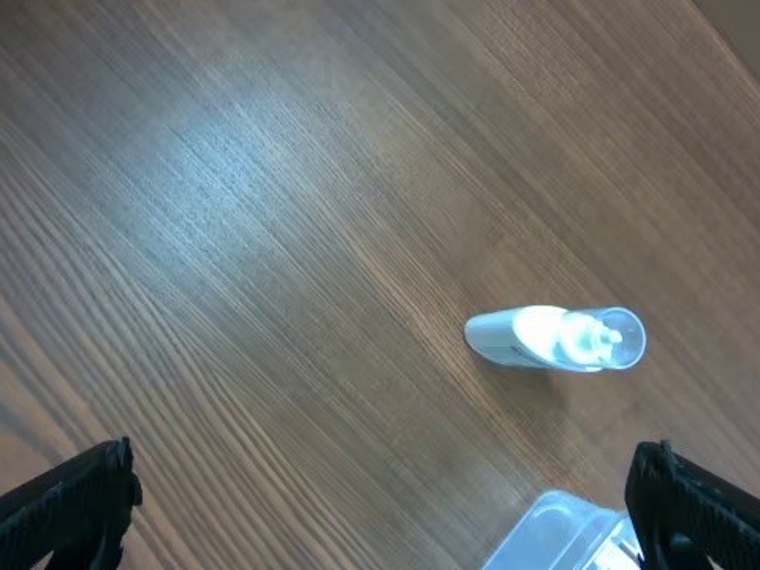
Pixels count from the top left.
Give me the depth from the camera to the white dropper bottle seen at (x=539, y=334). around 28 centimeters
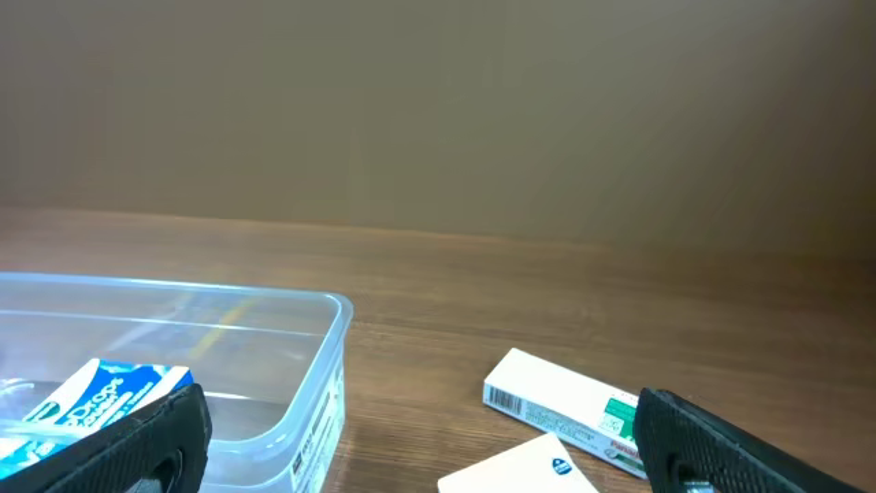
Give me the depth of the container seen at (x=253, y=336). around 31 centimeters
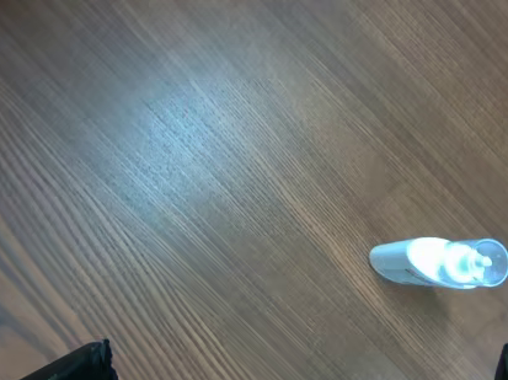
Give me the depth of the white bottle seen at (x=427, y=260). around 28 centimeters
